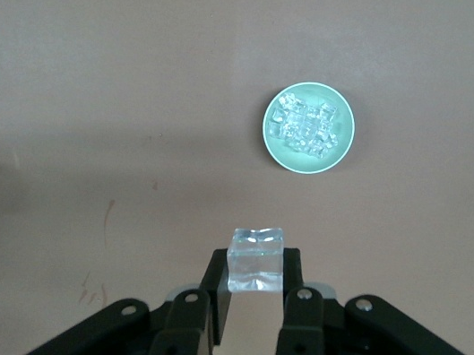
Q: Find the true width of the single ice cube.
[A] 1.7 in
[B] 3.0 in
[C] 0.5 in
[D] 0.9 in
A: [D] 0.9 in
Q: How much distance separates the camera from the single ice cube?
[A] 10.6 in
[B] 5.7 in
[C] 19.7 in
A: [B] 5.7 in
